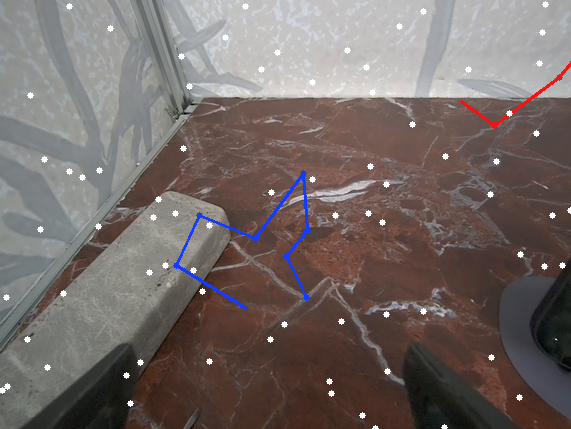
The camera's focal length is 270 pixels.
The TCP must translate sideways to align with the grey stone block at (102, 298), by 10 centimeters left.
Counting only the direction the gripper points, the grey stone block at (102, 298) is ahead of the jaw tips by 7 centimeters.
